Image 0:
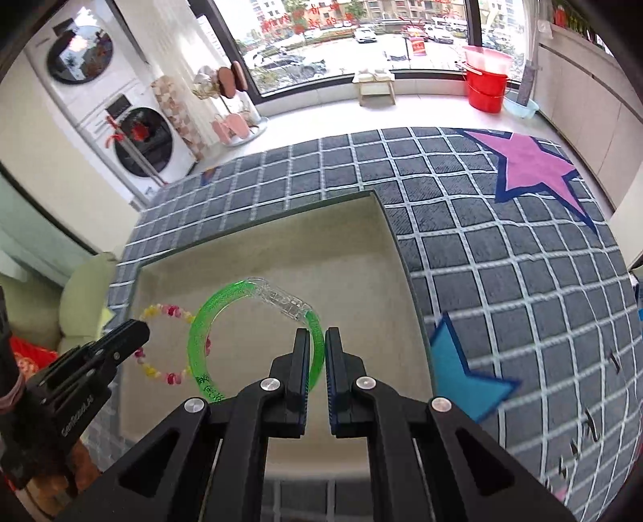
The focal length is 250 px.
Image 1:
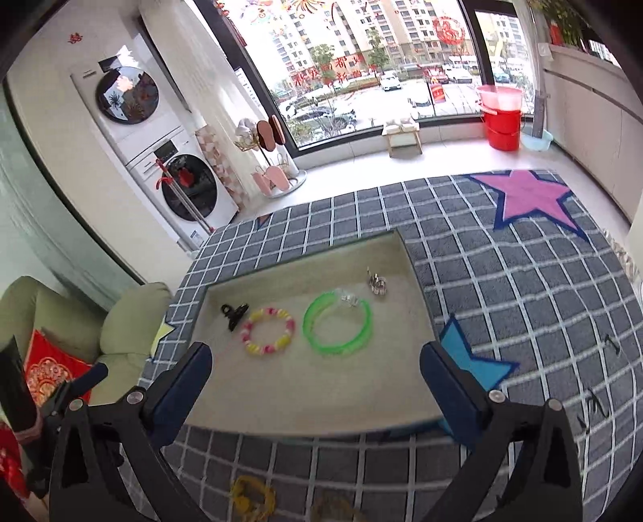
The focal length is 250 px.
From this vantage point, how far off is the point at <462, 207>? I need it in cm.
29.9cm.
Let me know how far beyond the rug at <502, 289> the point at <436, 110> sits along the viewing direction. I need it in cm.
121.3cm.
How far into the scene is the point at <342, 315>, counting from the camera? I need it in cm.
26.4cm.
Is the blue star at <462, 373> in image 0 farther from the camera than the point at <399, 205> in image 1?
No.
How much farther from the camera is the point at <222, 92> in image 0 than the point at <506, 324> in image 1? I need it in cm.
99.7cm.
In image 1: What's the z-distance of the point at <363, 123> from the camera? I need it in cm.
167.0cm.
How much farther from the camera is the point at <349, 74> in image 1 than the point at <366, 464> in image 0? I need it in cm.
124.2cm.
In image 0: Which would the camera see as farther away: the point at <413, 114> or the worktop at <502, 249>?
The point at <413, 114>.
